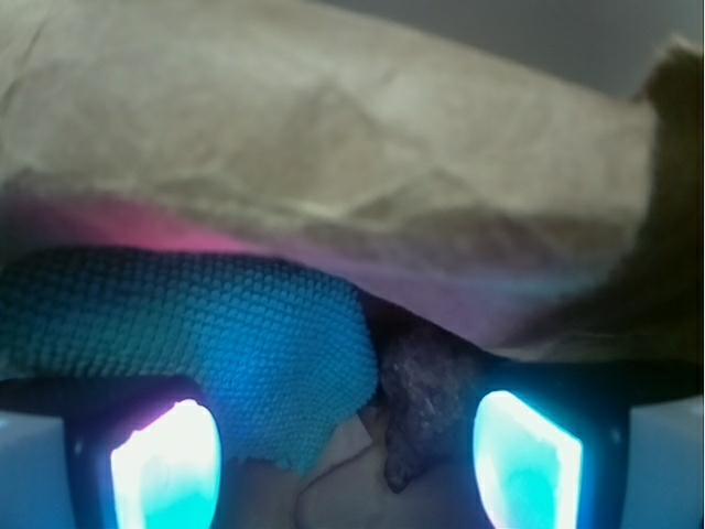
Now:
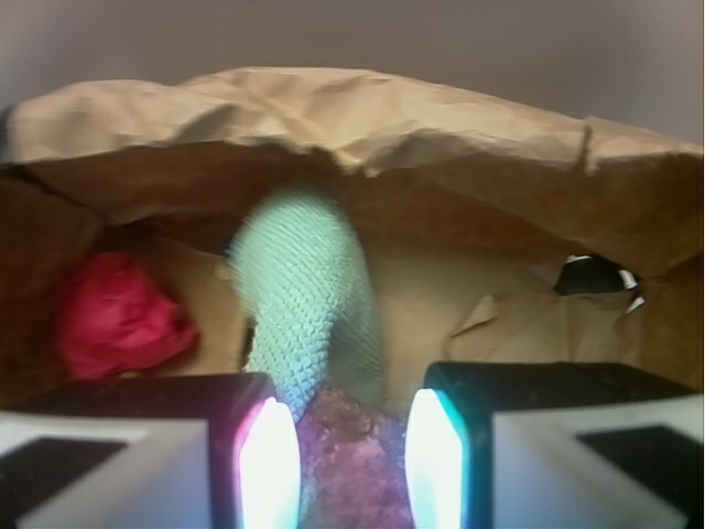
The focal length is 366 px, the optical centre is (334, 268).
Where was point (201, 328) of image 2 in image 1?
out of view
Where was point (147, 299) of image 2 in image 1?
out of view
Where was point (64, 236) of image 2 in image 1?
out of view
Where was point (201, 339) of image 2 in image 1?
out of view
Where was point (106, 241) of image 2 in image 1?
out of view
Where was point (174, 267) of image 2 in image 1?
out of view
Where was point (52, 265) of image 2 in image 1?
out of view
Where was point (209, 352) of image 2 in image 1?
out of view
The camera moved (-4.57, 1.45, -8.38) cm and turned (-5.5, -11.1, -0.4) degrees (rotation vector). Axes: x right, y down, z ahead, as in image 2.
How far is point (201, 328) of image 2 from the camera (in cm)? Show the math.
Same point in image 1: out of view, so can't triangulate
Depth ~ 19.3 cm
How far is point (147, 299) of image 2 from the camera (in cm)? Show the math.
Same point in image 1: out of view, so can't triangulate
Depth ~ 16.2 cm
